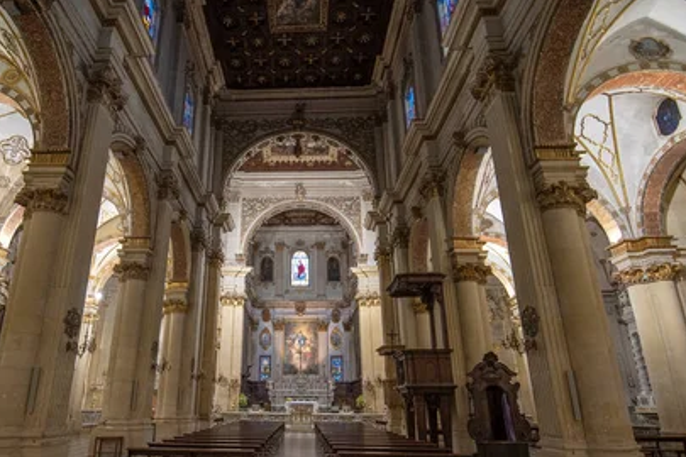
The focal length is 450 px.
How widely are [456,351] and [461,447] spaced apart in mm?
1936

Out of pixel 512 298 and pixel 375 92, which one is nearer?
pixel 375 92

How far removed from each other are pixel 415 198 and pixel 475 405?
591 cm

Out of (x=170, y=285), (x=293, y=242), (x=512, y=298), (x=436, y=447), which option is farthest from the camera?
(x=293, y=242)

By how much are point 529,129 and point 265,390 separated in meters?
26.6

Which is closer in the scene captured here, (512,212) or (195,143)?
(512,212)

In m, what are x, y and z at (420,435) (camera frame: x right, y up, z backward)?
(1.67, -4.62, -10.07)

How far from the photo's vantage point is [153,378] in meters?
9.88

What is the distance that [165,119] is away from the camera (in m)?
11.0

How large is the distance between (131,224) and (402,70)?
393 inches

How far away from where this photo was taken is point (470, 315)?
10073mm

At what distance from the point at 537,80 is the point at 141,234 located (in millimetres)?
8567

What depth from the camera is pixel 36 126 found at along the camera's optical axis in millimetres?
7347

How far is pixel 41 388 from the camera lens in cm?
560

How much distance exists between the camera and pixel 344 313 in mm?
32629

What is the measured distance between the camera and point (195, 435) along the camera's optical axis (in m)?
8.15

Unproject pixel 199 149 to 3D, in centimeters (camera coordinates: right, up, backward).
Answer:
(-500, 269, -1509)

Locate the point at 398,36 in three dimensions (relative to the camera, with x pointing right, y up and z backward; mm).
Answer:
(1678, 6192, -15450)

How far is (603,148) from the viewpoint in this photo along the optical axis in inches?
520

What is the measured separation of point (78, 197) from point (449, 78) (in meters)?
7.68

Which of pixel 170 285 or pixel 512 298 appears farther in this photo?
pixel 512 298

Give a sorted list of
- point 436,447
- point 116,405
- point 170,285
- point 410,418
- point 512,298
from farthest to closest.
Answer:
point 512,298 → point 170,285 → point 410,418 → point 116,405 → point 436,447

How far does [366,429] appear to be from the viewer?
1368 centimetres
